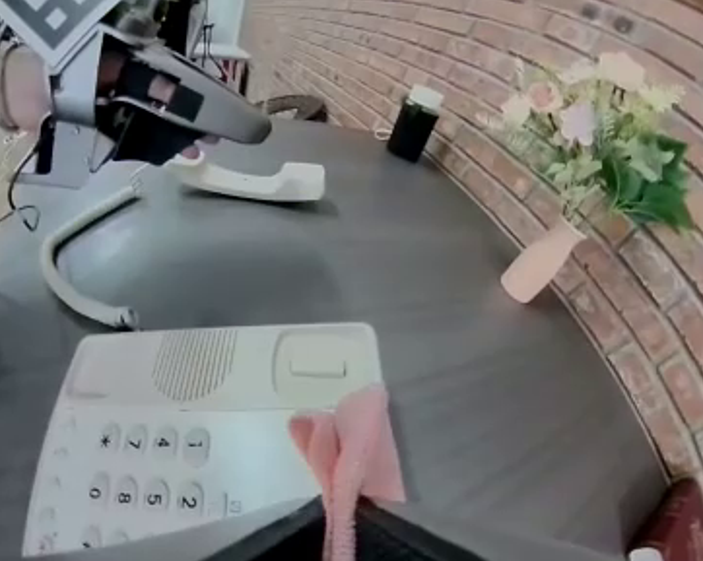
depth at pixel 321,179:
0.368 m
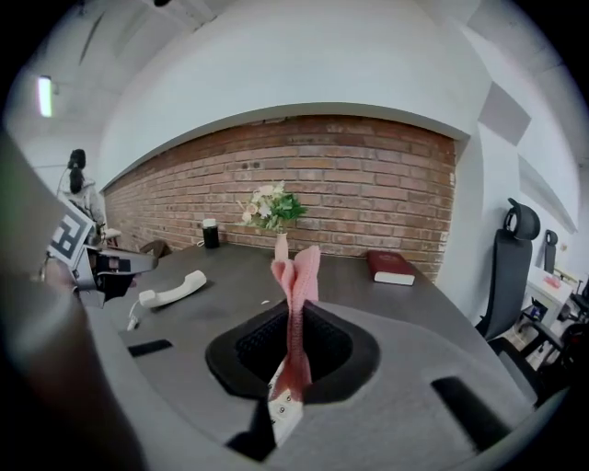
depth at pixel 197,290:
0.352 m
